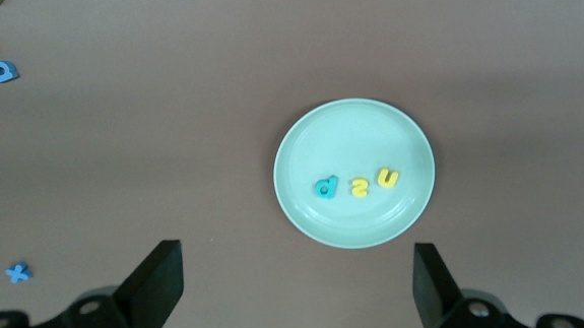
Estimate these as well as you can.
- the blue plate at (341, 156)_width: 19.6 cm
